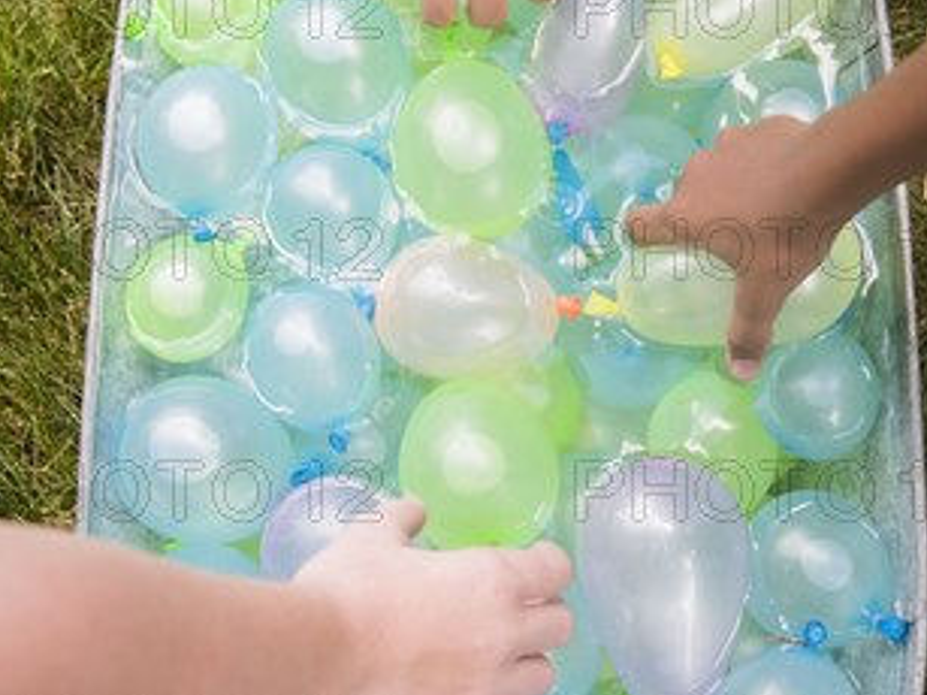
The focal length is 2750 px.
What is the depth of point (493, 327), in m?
1.334
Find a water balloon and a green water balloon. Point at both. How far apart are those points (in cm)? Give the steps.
Water balloon: pixel (662, 578), depth ~ 129.4 cm
Green water balloon: pixel (708, 294), depth ~ 133.6 cm
Difference in the image plane ~ 13.6 cm
Depth difference = 133.6 - 129.4 = 4.2 cm
Straight-line distance = sqrt(difference in the image plane**2 + depth difference**2) = sqrt(13.6**2 + 4.2**2) = 14.2 cm
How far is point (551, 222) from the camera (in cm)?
140.4
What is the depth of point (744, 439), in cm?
135.1
